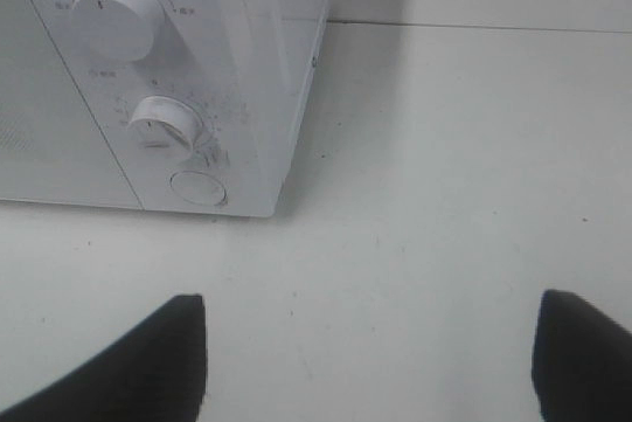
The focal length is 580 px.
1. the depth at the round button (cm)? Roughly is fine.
It's roughly 38 cm from the lens.
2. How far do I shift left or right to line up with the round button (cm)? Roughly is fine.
11 cm left.
